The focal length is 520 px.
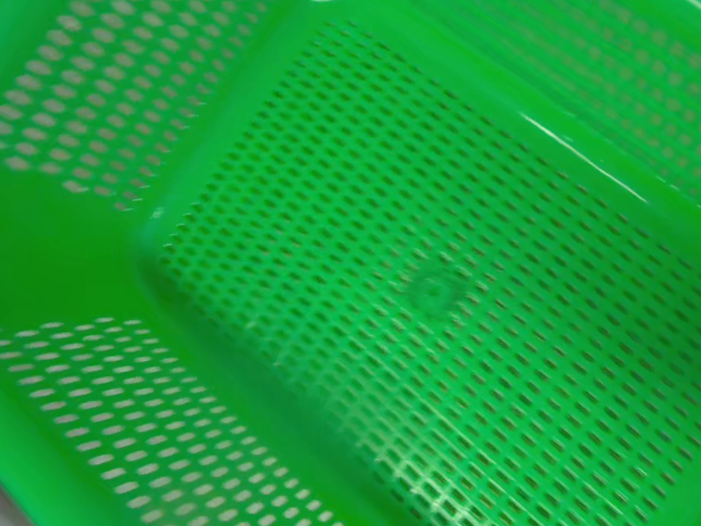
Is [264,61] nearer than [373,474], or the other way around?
[373,474]

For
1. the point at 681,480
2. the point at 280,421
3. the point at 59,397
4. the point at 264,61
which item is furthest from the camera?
the point at 264,61

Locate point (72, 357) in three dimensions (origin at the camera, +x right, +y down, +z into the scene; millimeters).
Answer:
(-114, 39, 262)

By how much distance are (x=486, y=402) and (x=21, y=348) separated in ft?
0.65

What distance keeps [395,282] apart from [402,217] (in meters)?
0.03

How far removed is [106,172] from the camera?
11.44 inches

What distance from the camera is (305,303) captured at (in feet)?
0.95

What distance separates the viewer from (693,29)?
0.487 feet

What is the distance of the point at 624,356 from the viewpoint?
0.719 ft

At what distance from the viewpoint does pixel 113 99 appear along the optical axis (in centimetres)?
27.4

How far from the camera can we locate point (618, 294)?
8.84 inches

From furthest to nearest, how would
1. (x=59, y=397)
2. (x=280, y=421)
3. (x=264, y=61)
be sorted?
(x=264, y=61) > (x=280, y=421) > (x=59, y=397)

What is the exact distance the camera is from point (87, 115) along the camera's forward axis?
271 mm

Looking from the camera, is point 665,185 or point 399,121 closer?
point 665,185

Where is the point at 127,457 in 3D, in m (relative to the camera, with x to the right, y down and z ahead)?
(-0.083, 0.072, 0.230)

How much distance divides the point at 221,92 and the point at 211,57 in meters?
0.02

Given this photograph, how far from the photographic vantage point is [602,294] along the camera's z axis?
0.23 m

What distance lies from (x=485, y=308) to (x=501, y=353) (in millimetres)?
22

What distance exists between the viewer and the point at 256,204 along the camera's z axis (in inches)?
12.02

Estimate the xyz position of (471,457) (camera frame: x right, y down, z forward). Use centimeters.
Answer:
(5.9, 8.8, 24.1)

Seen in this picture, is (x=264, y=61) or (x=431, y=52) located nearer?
(x=431, y=52)

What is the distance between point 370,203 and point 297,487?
0.441ft

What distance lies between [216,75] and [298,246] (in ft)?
0.30
